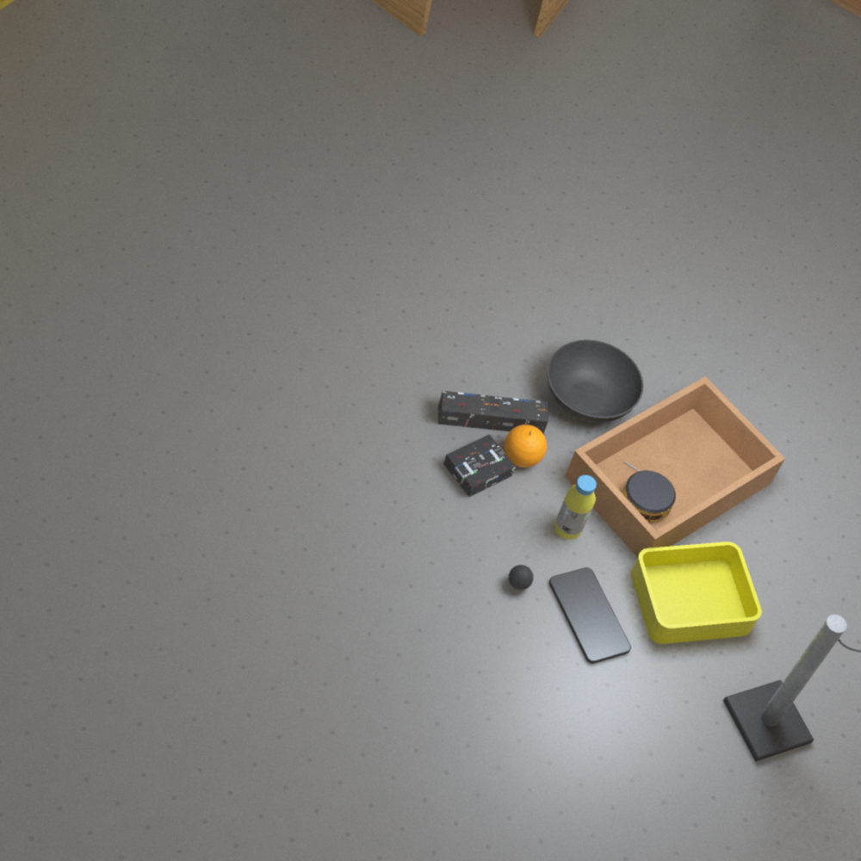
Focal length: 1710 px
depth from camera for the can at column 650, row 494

It's roughly 2.81 meters from the lens.

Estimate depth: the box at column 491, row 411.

Looks like 2.85 meters.

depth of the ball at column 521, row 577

I'd estimate 2.67 meters.

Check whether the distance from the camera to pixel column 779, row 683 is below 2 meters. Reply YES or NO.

NO.

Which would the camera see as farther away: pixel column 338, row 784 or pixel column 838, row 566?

Pixel column 838, row 566, it's more distant.

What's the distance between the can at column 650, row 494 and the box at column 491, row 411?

0.30 meters

